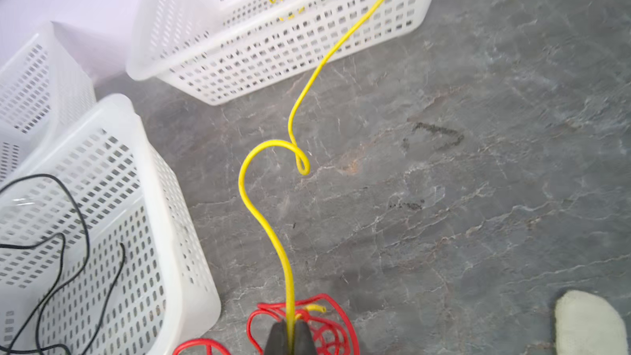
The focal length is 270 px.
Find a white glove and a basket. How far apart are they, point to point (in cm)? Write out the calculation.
White glove: at (591, 332), depth: about 15.9 cm
Basket: at (221, 43), depth: about 24.6 cm
Offset in the image plane: about 31.7 cm
Depth offset = 24.6 - 15.9 = 8.7 cm
Distance = sqrt(offset in the image plane^2 + depth offset^2) = sqrt(31.7^2 + 8.7^2) = 32.9 cm
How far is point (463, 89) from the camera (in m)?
0.247
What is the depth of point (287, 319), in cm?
9.1
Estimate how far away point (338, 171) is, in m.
0.266
